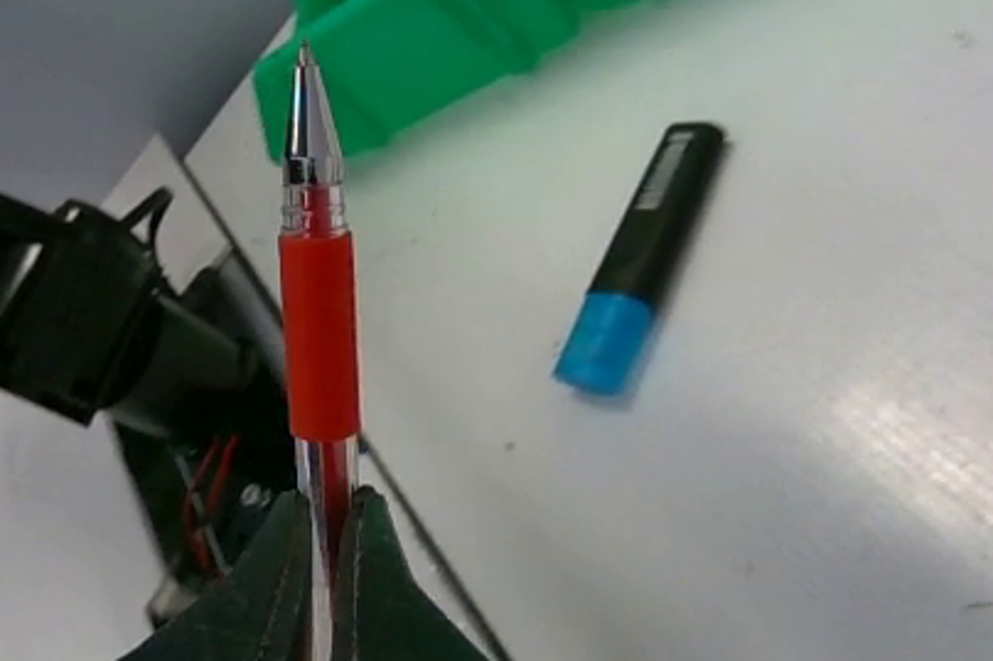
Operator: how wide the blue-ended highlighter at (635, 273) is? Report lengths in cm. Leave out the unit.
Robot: 2.4
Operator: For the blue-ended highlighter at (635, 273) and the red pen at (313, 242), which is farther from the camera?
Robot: blue-ended highlighter
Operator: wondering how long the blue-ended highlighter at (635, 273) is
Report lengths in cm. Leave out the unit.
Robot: 10.4
